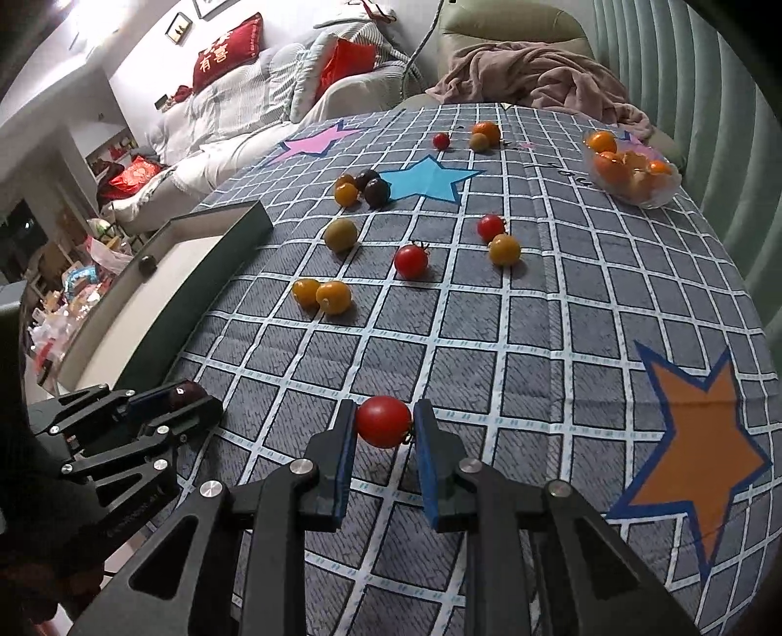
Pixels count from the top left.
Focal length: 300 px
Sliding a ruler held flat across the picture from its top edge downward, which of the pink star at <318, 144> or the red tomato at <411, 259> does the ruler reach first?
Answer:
The pink star.
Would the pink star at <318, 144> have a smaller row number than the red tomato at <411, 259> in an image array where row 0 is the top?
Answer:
Yes.
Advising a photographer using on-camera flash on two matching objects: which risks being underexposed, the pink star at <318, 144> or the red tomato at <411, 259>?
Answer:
The pink star.
